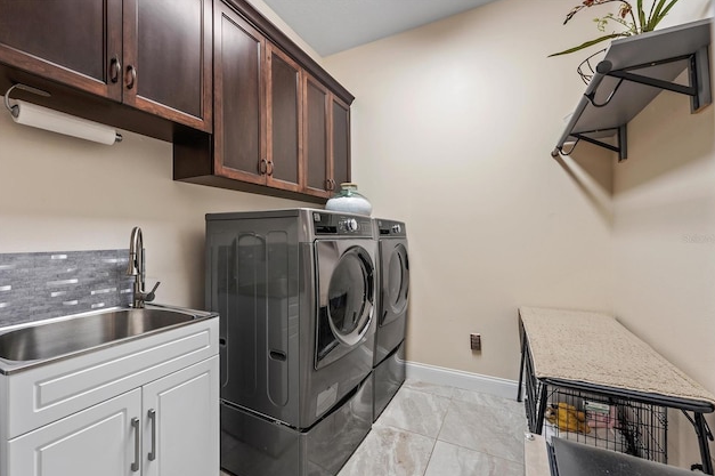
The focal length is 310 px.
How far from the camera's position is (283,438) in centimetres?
138

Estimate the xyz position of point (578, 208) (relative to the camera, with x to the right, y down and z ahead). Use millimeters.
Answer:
(1548, -208, 2146)

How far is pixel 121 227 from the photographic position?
144cm

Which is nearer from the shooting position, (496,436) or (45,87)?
(45,87)

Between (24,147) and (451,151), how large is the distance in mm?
2451

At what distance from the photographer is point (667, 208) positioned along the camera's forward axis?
136 cm

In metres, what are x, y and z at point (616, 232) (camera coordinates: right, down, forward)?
(1.69, -0.04, 2.01)

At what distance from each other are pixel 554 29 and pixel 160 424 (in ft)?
10.4

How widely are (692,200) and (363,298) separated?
1.49 meters

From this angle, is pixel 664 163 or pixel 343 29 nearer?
pixel 664 163

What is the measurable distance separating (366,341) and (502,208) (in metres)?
1.45

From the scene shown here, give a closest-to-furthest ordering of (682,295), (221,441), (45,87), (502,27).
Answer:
(45,87), (682,295), (221,441), (502,27)

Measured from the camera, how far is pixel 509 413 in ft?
6.87

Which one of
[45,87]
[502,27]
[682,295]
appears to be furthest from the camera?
[502,27]

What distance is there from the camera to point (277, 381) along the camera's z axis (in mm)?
1383

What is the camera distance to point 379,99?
2.78 meters

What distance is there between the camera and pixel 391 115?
2726 mm

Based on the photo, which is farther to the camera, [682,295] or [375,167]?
[375,167]

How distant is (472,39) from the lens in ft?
7.99

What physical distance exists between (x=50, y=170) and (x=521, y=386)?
295cm

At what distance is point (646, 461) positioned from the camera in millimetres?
847

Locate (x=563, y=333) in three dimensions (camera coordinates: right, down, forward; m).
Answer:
(1.10, 0.51, 1.63)

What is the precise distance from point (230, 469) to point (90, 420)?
97 centimetres
